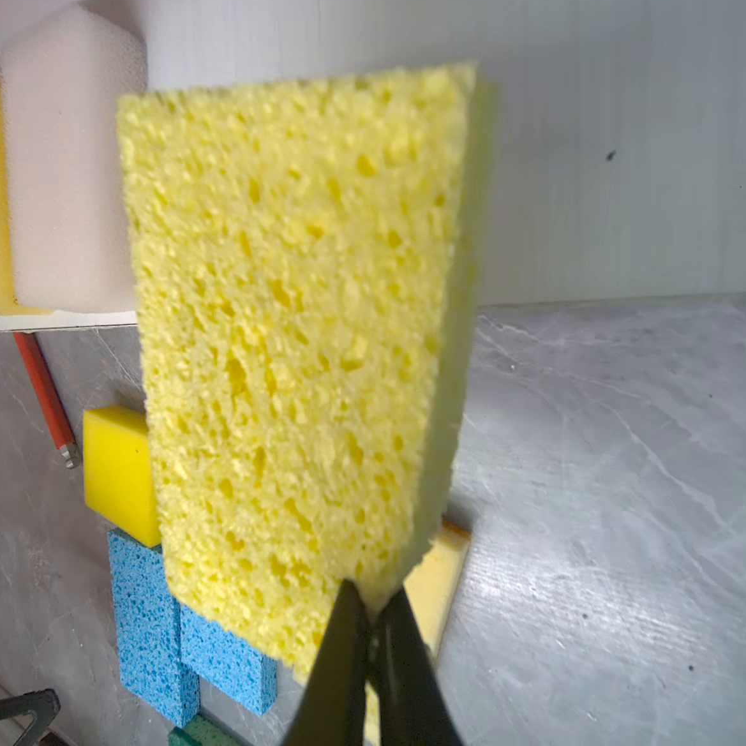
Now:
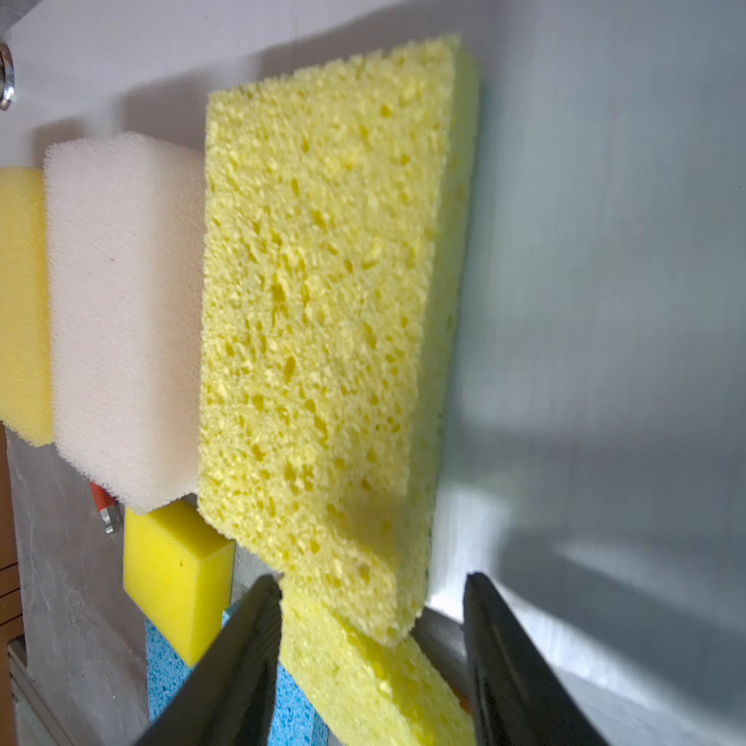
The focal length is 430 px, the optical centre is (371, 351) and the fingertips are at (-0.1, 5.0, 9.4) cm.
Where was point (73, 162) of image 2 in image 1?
[23, 46]
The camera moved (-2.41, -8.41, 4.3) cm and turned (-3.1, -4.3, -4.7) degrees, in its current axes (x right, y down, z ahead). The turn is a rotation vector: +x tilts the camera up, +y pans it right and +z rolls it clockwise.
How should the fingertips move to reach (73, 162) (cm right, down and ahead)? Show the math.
In image 1: (23, 46)
Lens distortion: small, but non-square pixels can throw off triangulation
Depth ≈ 14.3 cm
Right of the camera ≈ -9.9 cm
Down from the camera ≈ -5.9 cm
Offset = (right, down, depth) - fingertips = (-9.9, -5.9, 14.3) - (-0.1, 5.0, 9.4) = (-9.8, -10.9, 4.9) cm
Between the fingers? no
